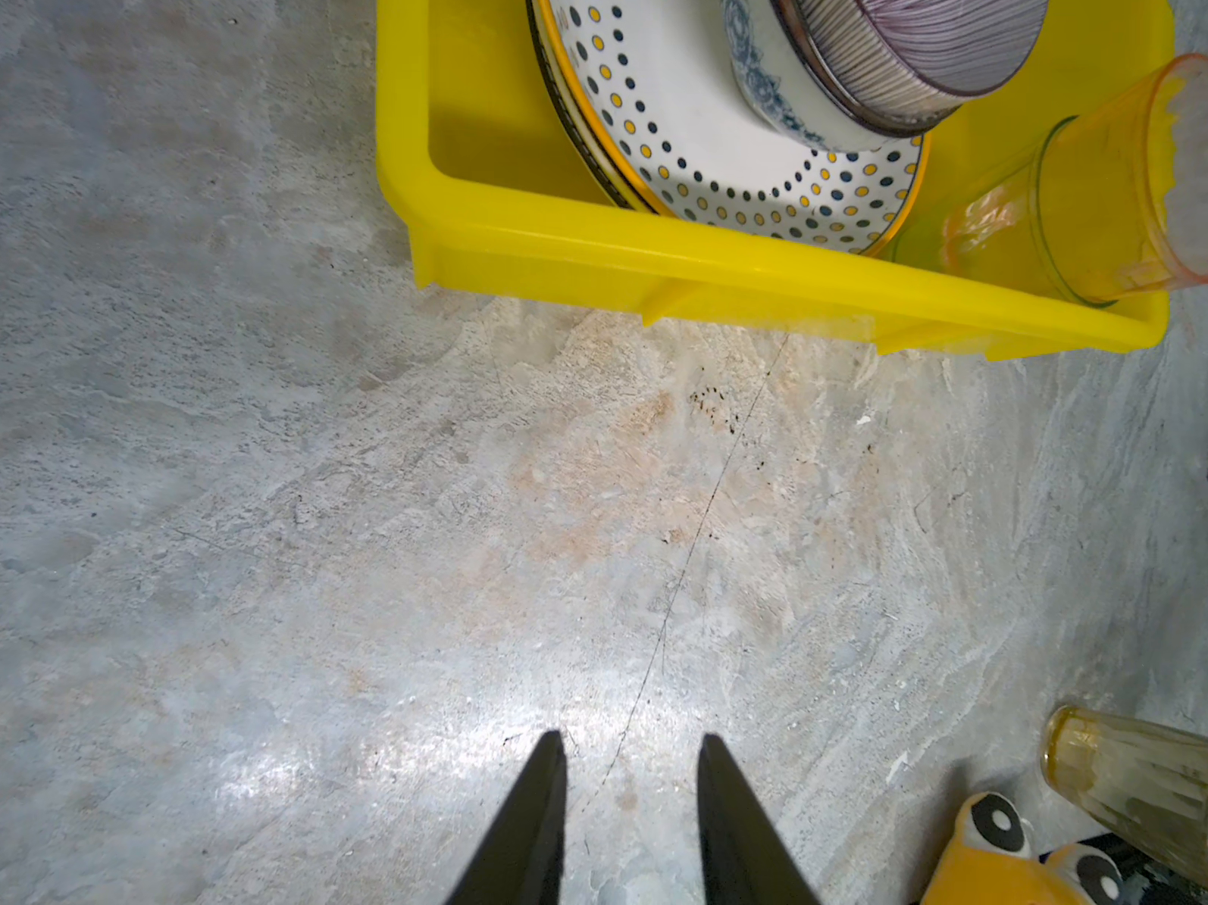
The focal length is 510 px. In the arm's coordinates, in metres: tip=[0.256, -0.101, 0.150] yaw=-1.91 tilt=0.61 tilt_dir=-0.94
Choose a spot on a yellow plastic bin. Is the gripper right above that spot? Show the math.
Yellow plastic bin: at (515, 228)
Where the gripper would land: (502, 594)
Gap right in the image ~ -0.013 m (measured parallel to the ground, though from here the point appears right of the landing spot)
Gap up in the image ~ 0.110 m
Image right, in the arm's axes = (cos(yaw), sin(yaw)) = (cos(-1.91), sin(-1.91)) = (-0.333, -0.943)
Image up, in the arm's axes = (-sin(yaw), cos(yaw)) = (0.943, -0.333)
Move = gap right * image right + gap up * image up = -0.013 * (-0.333, -0.943) + 0.110 * (0.943, -0.333) = (0.108, -0.024) m
Goal = tip + move = (0.256, -0.101) + (0.108, -0.024) = (0.364, -0.125) m
Distance to move = sqrt(0.108**2 + (-0.024)**2) = 0.111 m
Lined up (within 0.02 m)? 0.111 >= 0.02, so no
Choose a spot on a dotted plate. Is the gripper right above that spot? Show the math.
Dotted plate: at (712, 168)
Where the gripper would land: (502, 594)
Gap right in the image ~ 0.084 m
Gap up in the image ~ 0.178 m
Image right, in the arm's axes = (cos(yaw), sin(yaw)) = (cos(-1.91), sin(-1.91)) = (-0.333, -0.943)
Image up, in the arm's axes = (-sin(yaw), cos(yaw)) = (0.943, -0.333)
Move = gap right * image right + gap up * image up = 0.084 * (-0.333, -0.943) + 0.178 * (0.943, -0.333) = (0.140, -0.138) m
Goal = tip + move = (0.256, -0.101) + (0.140, -0.138) = (0.396, -0.239) m
Distance to move = sqrt(0.140**2 + (-0.138)**2) = 0.197 m
Lined up (within 0.02 m)? 0.197 >= 0.02, so no
